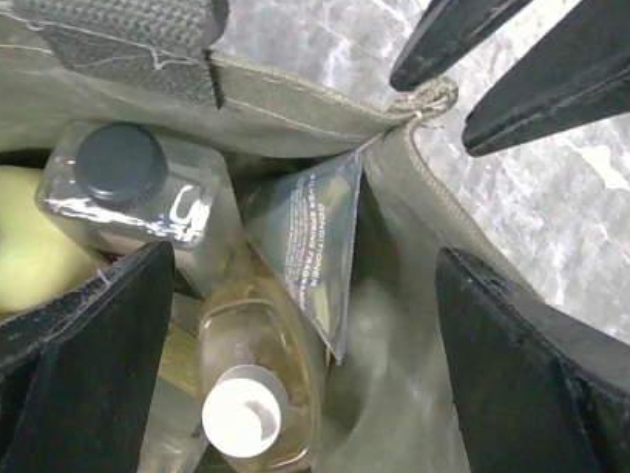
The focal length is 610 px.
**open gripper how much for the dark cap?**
3.5 cm

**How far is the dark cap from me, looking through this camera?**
24.1 cm

